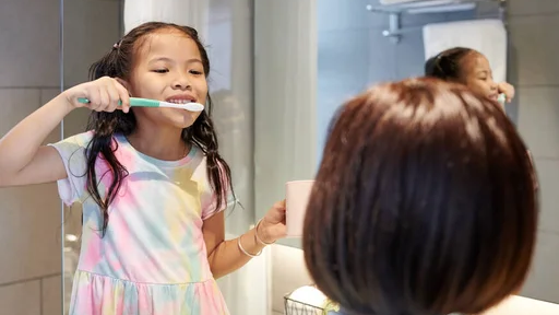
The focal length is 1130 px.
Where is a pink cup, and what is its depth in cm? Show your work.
Pixel: (297, 206)
Edges: (293, 237), (300, 181)
Apparent span = √((300 - 293)² + (237 - 181)²) = 56 px
Actual span ≈ 7.7 cm
Distance from the camera = focal length × actual span / apparent span = 1130 × 7.7 / 56 = 155.4 cm
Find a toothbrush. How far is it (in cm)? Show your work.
Pixel: (158, 104)
Edges: (78, 98), (203, 107)
Apparent span = √((203 - 78)² + (107 - 98)²) = 125 px
Actual span ≈ 16.4 cm
Distance from the camera = focal length × actual span / apparent span = 1130 × 16.4 / 125 = 148.3 cm
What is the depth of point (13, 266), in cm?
226.2
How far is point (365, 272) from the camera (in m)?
0.984
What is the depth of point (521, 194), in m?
0.987
